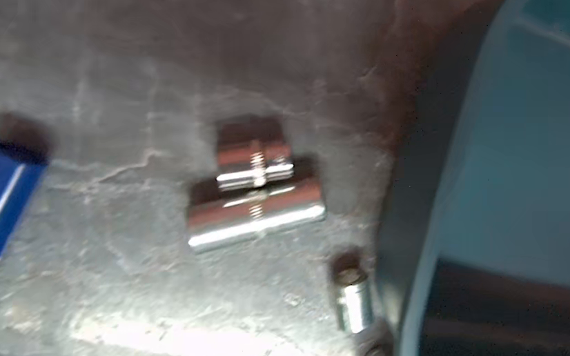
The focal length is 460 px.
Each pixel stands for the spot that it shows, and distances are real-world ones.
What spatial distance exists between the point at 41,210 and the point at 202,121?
0.191ft

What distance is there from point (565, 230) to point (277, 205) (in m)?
0.141

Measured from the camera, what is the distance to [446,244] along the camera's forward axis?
19.6 cm

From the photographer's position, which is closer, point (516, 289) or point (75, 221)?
point (75, 221)

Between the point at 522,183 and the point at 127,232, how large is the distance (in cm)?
16.3

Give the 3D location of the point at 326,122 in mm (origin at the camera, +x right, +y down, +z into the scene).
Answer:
(17, -21, 182)

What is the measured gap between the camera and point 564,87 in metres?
0.187

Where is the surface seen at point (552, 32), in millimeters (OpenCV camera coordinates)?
(116, -60, 181)

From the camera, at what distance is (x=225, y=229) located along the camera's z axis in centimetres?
17.1

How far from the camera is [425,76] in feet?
0.598

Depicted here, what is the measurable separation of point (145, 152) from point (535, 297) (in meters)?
0.182

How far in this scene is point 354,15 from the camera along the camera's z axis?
0.175 metres

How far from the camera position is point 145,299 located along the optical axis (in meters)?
0.189

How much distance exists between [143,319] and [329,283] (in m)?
0.070

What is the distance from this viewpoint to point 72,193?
178 millimetres

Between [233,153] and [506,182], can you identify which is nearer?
[233,153]

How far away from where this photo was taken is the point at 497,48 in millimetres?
115

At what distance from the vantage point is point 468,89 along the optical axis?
11.8 centimetres

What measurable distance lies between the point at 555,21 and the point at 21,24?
7.75 inches

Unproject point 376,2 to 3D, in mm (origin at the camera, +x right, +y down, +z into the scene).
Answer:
(36, -64, 174)

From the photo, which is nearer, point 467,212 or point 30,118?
point 30,118
